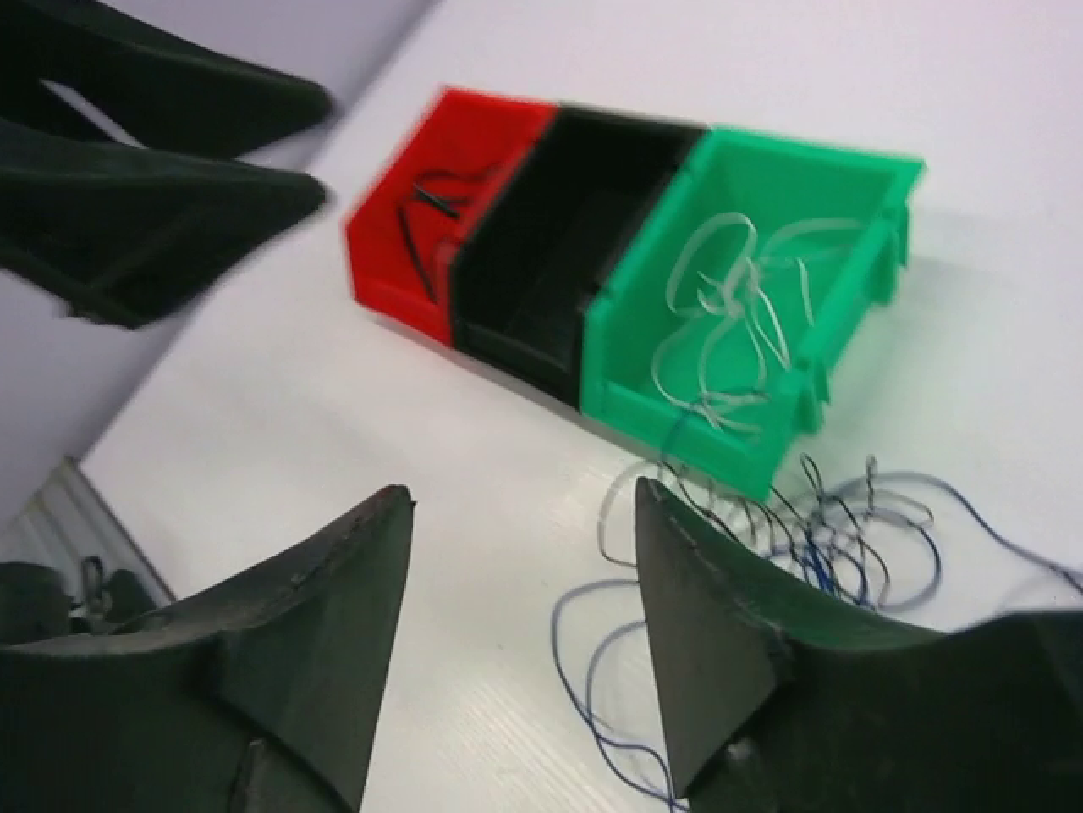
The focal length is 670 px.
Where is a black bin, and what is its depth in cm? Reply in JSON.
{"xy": [544, 253], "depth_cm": 49.0}
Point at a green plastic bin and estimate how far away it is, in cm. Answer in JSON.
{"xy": [784, 182], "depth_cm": 37.6}
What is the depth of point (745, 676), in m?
0.070
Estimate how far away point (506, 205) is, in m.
0.447
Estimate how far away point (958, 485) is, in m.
0.327
